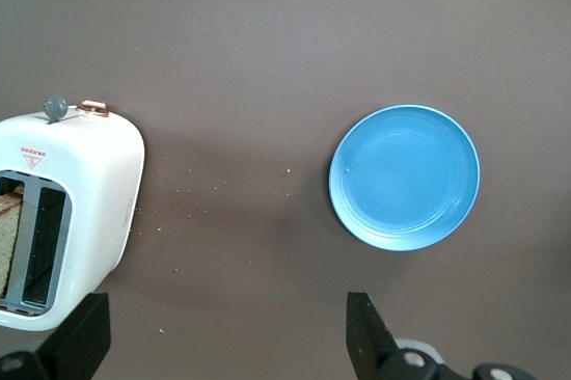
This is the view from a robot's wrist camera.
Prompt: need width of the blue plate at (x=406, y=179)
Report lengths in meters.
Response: Something like 0.201m.

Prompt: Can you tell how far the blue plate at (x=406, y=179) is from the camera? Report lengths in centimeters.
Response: I'd estimate 54.9cm.

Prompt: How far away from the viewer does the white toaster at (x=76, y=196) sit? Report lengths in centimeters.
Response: Maybe 38.8cm.

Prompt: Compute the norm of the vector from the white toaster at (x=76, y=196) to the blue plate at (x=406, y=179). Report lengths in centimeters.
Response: About 41.3cm, straight-line.

